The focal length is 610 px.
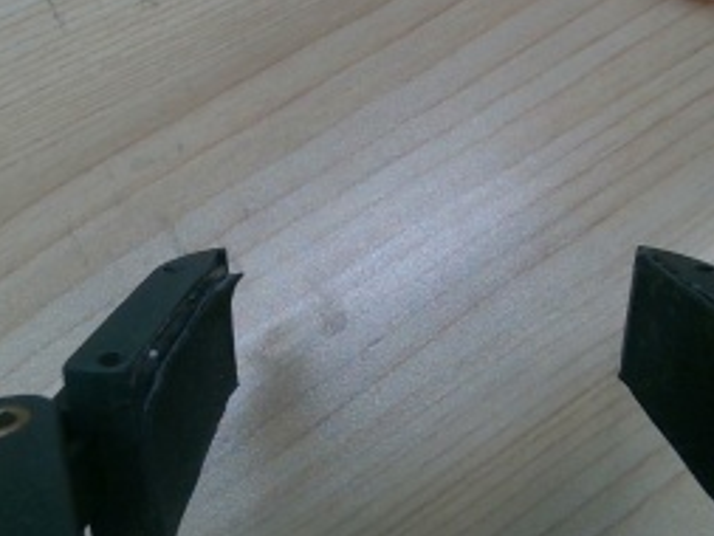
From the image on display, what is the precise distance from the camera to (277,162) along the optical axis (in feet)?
0.459

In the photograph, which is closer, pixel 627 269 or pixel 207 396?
pixel 207 396

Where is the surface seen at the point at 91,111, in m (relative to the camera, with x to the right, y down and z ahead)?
(-0.063, -0.037, 0.145)

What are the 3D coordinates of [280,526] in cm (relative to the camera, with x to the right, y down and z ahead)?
(-1.5, 5.0, 11.9)

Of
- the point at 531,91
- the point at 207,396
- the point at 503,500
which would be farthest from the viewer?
the point at 531,91

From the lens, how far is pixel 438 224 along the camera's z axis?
135 millimetres

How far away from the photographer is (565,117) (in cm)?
14.1

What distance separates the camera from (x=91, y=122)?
0.144 meters

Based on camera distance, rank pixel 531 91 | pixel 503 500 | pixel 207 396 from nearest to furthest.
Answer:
pixel 207 396 < pixel 503 500 < pixel 531 91

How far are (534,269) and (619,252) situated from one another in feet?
0.063

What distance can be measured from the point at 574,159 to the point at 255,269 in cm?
7.6

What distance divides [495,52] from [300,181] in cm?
5.7

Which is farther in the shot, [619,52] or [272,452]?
[619,52]

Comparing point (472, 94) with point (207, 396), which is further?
point (472, 94)

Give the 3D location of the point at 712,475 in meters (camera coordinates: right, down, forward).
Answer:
(0.047, 0.027, 0.079)

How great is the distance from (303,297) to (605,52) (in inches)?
3.68

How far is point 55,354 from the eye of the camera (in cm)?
13.0

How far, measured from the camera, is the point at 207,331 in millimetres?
87

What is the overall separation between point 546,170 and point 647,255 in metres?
0.051

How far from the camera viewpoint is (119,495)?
0.070 meters

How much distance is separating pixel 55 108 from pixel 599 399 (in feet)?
0.456

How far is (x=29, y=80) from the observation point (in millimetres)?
148

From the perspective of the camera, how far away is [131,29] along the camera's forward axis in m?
0.151
